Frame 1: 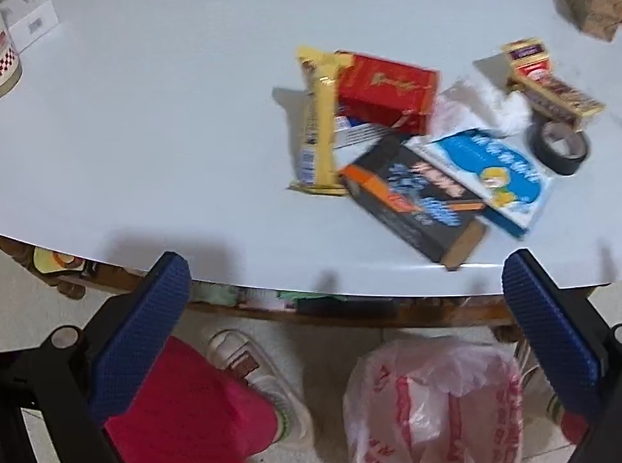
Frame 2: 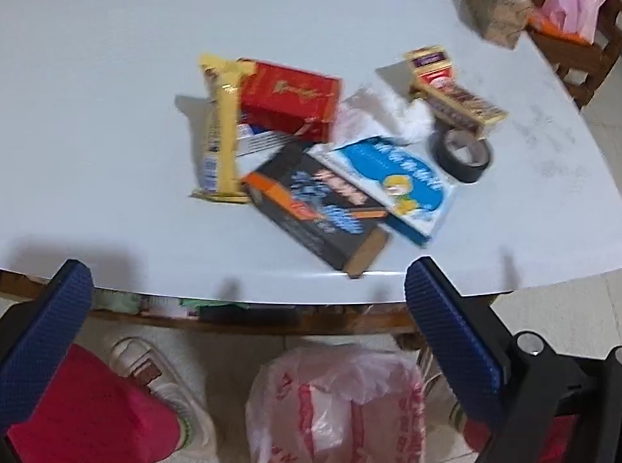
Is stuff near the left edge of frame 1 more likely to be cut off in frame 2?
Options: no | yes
yes
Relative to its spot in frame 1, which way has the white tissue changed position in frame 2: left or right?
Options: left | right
left
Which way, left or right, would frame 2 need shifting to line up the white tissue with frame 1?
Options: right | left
right
